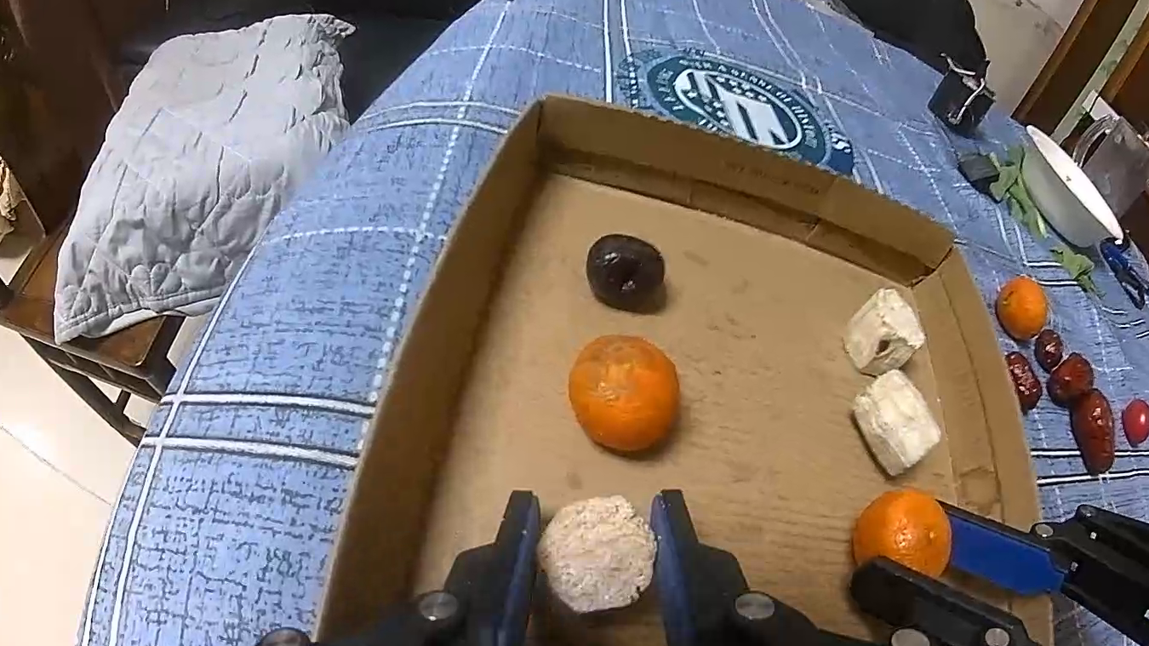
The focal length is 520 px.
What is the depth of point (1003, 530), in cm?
11.6
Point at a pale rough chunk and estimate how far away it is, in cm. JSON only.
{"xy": [597, 555], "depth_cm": 11.1}
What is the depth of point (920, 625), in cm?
10.1
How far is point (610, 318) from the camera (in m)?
0.170
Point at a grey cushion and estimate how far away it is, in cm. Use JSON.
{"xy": [193, 159], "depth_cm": 38.9}
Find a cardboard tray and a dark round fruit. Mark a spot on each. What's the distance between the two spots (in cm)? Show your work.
Cardboard tray: at (465, 261), depth ≈ 14.1 cm
Dark round fruit: at (625, 271), depth ≈ 16.2 cm
Gap across the image ≈ 4.5 cm
Depth gap = 16.2 - 14.1 = 2.1 cm
Straight-line distance = sqrt(gap across the image^2 + depth gap^2) = sqrt(4.5^2 + 2.1^2) = 5.0 cm
